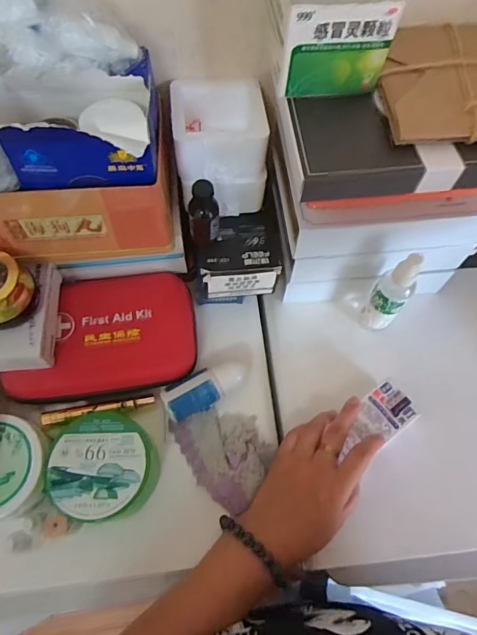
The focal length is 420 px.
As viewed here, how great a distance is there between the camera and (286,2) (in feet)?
1.146

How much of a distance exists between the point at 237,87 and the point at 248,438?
0.365 meters

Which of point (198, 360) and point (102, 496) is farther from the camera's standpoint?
point (198, 360)

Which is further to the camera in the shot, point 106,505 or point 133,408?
point 133,408

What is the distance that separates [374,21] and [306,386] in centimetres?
35.3

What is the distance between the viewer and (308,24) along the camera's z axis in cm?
30.5

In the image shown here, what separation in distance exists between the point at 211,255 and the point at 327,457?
0.774 feet

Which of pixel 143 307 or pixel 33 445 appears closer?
pixel 33 445

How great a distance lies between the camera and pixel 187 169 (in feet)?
1.316

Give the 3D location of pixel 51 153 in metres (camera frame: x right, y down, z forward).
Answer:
(-0.143, -0.126, 0.318)

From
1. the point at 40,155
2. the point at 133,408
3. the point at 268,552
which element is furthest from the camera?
the point at 133,408

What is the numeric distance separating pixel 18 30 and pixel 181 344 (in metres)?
0.307

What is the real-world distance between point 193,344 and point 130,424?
0.114m

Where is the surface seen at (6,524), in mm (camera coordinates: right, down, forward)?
(-216, 194, 388)

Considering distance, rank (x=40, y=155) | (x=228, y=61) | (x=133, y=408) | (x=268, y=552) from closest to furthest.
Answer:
1. (x=40, y=155)
2. (x=268, y=552)
3. (x=228, y=61)
4. (x=133, y=408)

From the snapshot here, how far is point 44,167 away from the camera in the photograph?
1.083 feet

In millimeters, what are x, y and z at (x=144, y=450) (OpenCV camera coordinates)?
(-90, 127, 397)

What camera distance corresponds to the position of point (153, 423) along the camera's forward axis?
0.451m

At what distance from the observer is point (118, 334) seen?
0.450 m

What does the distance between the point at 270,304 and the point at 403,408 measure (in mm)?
199

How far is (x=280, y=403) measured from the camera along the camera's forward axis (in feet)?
1.603

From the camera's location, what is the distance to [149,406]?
0.457 metres

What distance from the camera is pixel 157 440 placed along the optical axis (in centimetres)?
45.0
